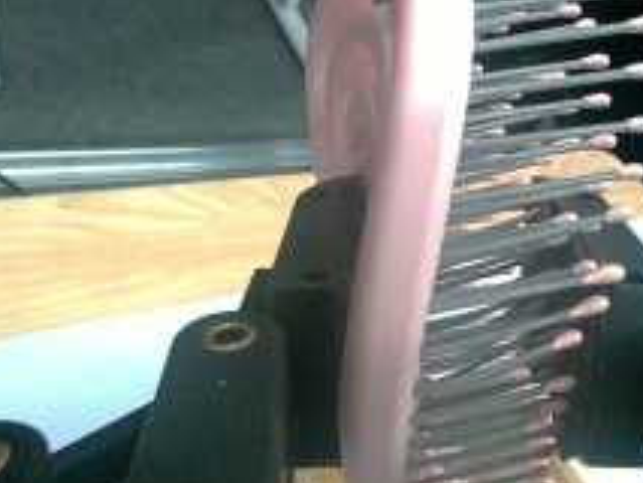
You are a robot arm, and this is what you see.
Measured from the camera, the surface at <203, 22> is 163.4 centimetres away.
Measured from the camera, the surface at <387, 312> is 7.0 centimetres away.
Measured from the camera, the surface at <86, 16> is 150.8 centimetres away.
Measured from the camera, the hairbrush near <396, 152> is 6.7 centimetres away.
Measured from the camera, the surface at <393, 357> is 7.1 centimetres away.
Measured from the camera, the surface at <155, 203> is 38.0 centimetres away.
